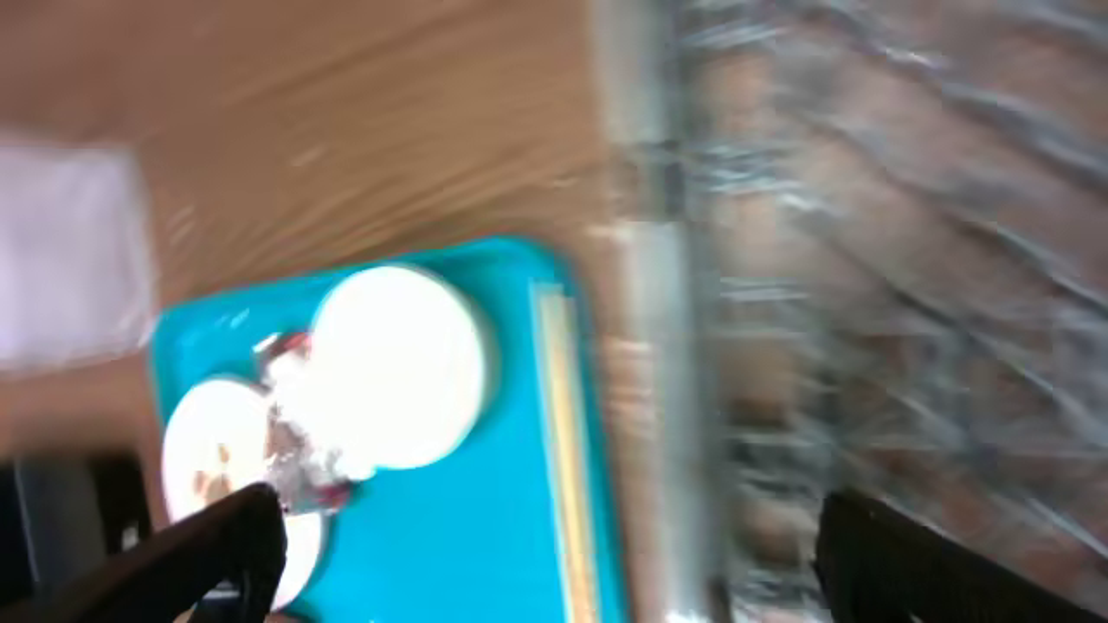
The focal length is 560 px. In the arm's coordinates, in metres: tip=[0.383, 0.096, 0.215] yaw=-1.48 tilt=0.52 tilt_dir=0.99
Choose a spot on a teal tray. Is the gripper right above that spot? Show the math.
Teal tray: pixel (444, 539)
Spot straight below the gripper: (721, 333)
Offset right in the image: about -0.179 m
Offset up in the image: about -0.156 m
Image right, in the arm's axes = (cos(yaw), sin(yaw)) = (cos(-1.48), sin(-1.48)) = (0.091, -0.996)
Image up, in the arm's axes = (-sin(yaw), cos(yaw)) = (0.996, 0.091)
Move = offset right * image right + offset up * image up = -0.179 * (0.091, -0.996) + (-0.156) * (0.996, 0.091) = (-0.172, 0.164) m
New position = tip + move = (0.383, 0.096) + (-0.172, 0.164) = (0.211, 0.260) m
Distance to move = sqrt((-0.172)^2 + 0.164^2) = 0.238 m
Lined up (within 0.02 m)? 0.238 >= 0.02, so no
